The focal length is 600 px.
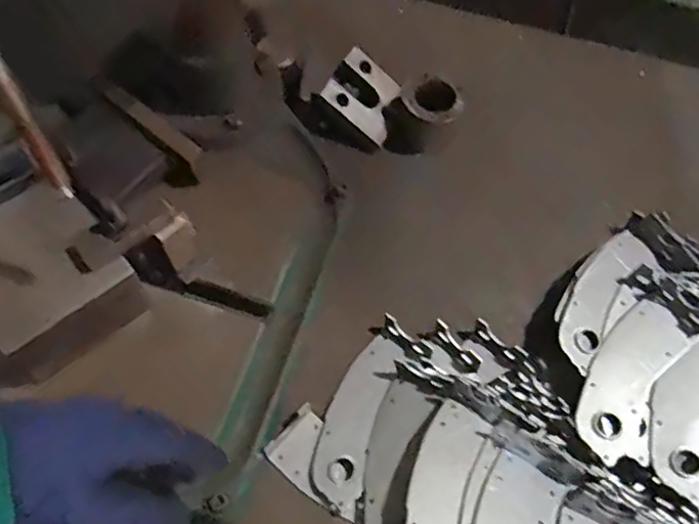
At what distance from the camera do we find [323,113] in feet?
2.439

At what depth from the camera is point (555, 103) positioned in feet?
2.795

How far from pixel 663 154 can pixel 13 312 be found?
81.1 cm

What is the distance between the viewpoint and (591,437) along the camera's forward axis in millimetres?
555

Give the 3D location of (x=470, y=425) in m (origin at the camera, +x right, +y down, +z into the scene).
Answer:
(0.111, 0.150, 0.555)

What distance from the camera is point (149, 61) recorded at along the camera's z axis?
59.8cm

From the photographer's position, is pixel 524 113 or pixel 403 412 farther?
pixel 524 113

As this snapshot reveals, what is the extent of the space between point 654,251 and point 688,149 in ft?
0.874

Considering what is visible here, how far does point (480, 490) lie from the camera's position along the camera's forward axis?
51.8 centimetres

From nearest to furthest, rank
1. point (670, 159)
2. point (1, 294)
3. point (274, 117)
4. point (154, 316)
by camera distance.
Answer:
point (1, 294), point (154, 316), point (274, 117), point (670, 159)

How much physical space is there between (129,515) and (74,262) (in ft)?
0.732

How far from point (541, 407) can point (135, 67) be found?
1.706 feet

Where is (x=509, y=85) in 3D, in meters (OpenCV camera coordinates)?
(0.223, -0.247, 0.845)

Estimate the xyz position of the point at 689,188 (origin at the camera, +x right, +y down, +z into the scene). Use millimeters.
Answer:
(459, -99, 821)

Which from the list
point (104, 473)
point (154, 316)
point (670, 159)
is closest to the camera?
point (104, 473)

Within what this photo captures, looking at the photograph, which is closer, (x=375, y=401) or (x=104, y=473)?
(x=104, y=473)

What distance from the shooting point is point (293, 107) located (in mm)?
732

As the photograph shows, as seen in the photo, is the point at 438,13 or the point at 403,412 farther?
the point at 438,13

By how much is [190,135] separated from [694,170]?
663 mm

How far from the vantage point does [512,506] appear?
51.2cm

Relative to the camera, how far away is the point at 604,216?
0.842 meters

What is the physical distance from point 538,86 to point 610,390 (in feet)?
1.514

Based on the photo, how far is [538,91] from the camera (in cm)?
85.0
